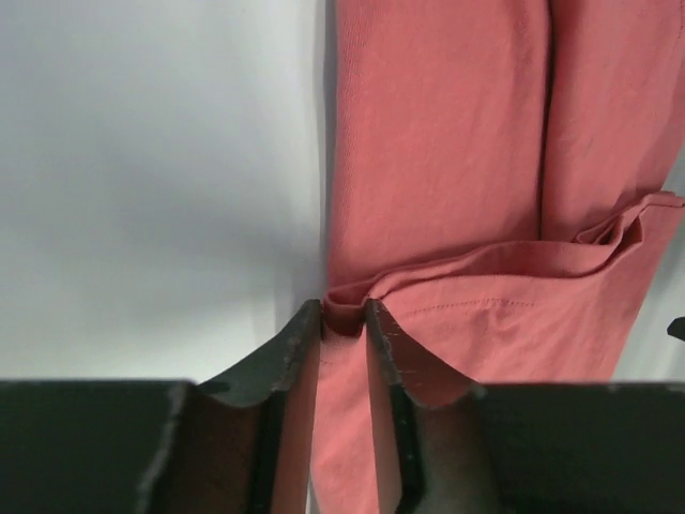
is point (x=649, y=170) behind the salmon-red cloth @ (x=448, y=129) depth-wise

yes

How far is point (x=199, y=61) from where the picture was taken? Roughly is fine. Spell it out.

twelve centimetres

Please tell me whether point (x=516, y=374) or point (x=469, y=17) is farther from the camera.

point (x=516, y=374)

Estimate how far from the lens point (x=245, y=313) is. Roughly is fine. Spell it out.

fifteen centimetres

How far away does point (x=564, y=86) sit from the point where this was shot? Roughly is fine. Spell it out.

seventeen centimetres

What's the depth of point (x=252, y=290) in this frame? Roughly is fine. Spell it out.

fifteen centimetres

